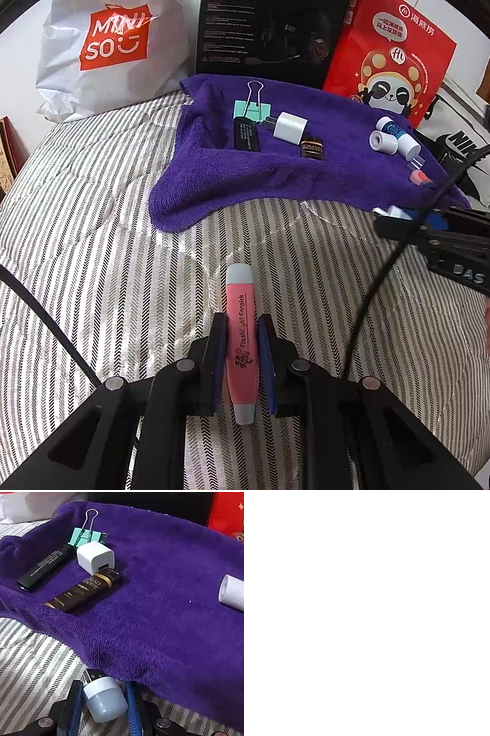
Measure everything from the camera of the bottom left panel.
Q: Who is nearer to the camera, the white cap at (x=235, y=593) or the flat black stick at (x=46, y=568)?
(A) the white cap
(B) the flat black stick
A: A
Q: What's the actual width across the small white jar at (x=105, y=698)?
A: 2.2 centimeters
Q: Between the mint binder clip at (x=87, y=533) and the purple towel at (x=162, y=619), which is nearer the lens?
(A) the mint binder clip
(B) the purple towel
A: B
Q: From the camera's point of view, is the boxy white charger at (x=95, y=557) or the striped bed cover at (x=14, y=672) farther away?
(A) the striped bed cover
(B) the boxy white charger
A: B
